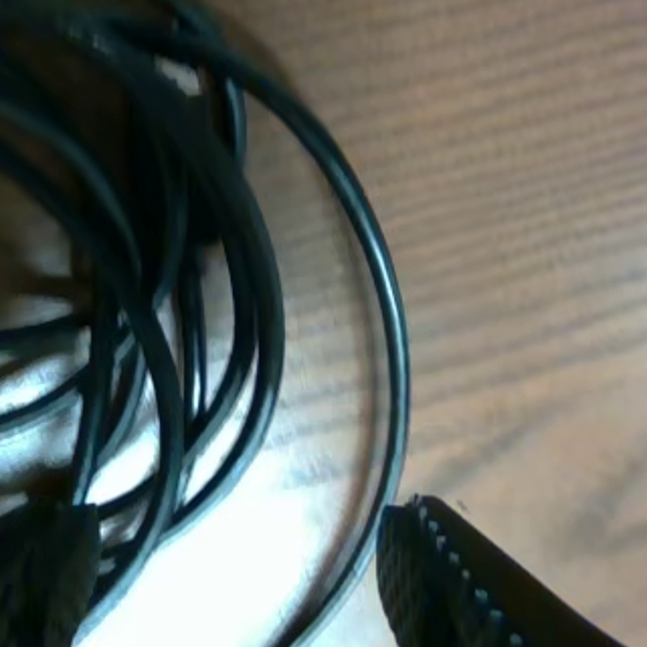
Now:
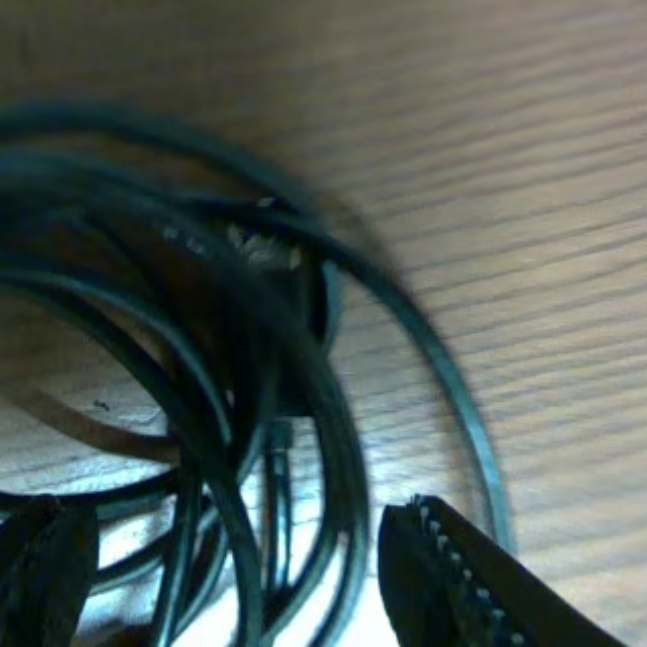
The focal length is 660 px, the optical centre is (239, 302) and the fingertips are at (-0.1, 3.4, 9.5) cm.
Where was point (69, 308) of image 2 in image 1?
out of view
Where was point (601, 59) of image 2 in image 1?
out of view
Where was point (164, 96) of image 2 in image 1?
out of view
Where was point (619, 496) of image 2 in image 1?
[498, 320]
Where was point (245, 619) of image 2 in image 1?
[164, 450]
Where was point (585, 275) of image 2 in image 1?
[472, 112]
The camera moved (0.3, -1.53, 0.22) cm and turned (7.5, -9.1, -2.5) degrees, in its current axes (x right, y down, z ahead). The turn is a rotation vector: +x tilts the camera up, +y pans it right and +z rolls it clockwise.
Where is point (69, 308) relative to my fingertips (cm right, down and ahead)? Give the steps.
Match in image 1: out of view, so can't triangulate
Depth by eye: about 12.0 cm
Right of the camera = (x - centre x) * depth / focal length = (69 - 239) * 12.0 / 660 = -3.1 cm
Down from the camera = (y - centre y) * depth / focal length = (308 - 302) * 12.0 / 660 = 0.1 cm
Offset = (right, down, depth) - fingertips = (-3.1, 0.1, 12.0) - (-0.1, 3.4, 9.5) = (-3.0, -3.3, 2.5) cm
Would the fingertips close on that exact spot? no
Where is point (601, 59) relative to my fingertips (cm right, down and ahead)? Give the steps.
Match in image 1: out of view, so can't triangulate
Depth by eye: about 13.0 cm
Right of the camera = (x - centre x) * depth / focal length = (601 - 239) * 13.0 / 660 = 7.1 cm
Down from the camera = (y - centre y) * depth / focal length = (59 - 302) * 13.0 / 660 = -4.8 cm
Offset = (right, down, depth) - fingertips = (7.1, -4.8, 13.0) - (-0.1, 3.4, 9.5) = (7.2, -8.2, 3.5) cm
Would the fingertips close on that exact spot? no
